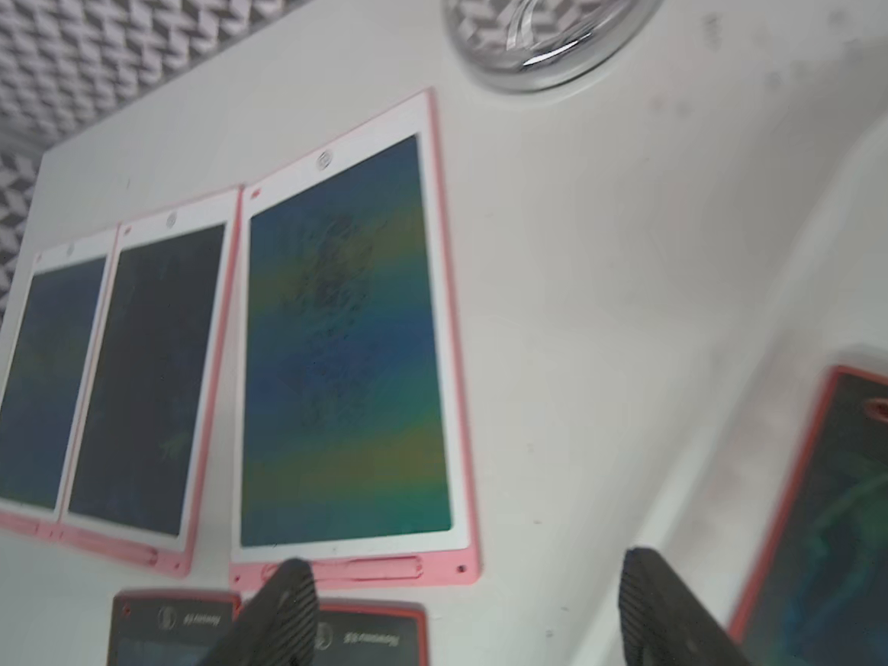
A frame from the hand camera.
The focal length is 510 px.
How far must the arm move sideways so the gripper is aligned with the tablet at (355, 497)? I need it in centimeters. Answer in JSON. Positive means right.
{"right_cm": -3.4}
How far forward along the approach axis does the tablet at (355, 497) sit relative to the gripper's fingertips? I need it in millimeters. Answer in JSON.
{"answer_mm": 138}
